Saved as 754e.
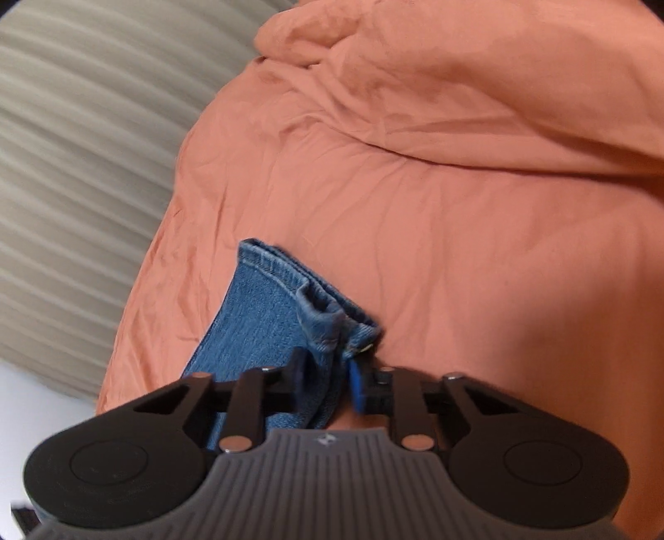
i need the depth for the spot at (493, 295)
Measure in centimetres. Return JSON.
{"estimate_cm": 9.9}
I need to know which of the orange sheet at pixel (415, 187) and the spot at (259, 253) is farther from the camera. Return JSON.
{"estimate": "spot at (259, 253)"}
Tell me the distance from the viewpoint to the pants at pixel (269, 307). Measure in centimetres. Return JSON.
{"estimate_cm": 18.2}
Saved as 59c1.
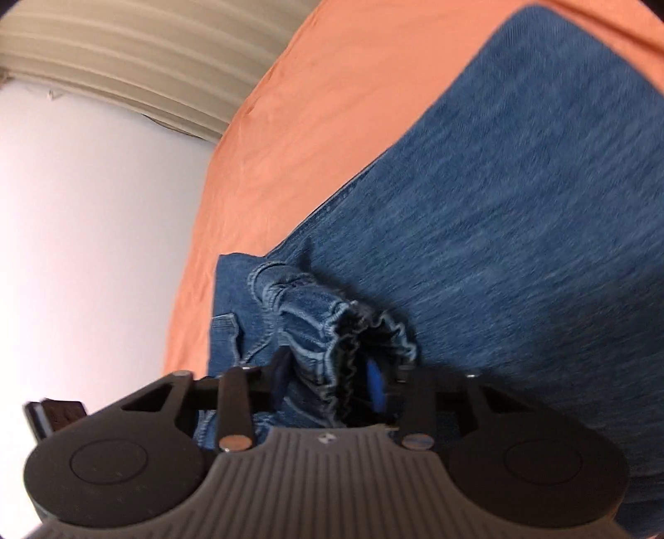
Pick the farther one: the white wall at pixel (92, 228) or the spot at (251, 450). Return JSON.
{"estimate": "white wall at pixel (92, 228)"}
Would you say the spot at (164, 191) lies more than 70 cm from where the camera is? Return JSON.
{"estimate": true}
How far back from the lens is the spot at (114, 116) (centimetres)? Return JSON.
{"estimate_cm": 104.0}
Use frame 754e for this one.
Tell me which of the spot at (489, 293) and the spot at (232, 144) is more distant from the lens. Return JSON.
{"estimate": "spot at (232, 144)"}
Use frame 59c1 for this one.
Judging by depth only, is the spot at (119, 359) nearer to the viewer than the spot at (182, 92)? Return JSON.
{"estimate": true}
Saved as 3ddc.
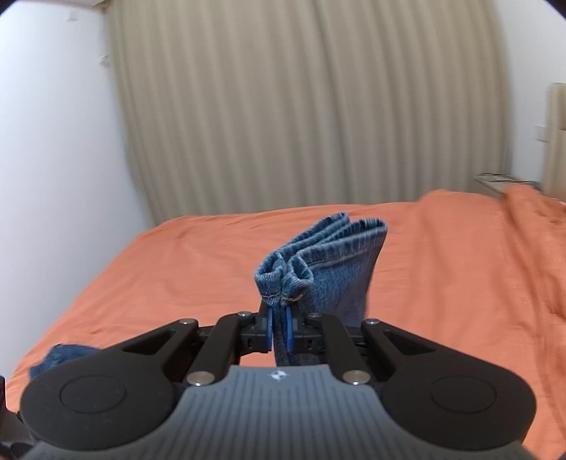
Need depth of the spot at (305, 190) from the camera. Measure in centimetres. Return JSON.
{"estimate_cm": 132.3}
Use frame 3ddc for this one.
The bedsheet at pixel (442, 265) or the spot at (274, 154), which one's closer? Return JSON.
{"estimate": "bedsheet at pixel (442, 265)"}
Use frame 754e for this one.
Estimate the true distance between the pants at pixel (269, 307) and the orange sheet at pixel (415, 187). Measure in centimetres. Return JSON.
{"estimate_cm": 10.7}
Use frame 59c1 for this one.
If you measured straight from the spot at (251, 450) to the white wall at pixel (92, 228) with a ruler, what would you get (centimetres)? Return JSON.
{"estimate_cm": 127.9}
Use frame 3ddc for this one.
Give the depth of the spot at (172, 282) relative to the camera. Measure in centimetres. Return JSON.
{"estimate_cm": 67.1}
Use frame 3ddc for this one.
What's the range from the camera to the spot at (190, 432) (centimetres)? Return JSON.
{"estimate_cm": 3.9}
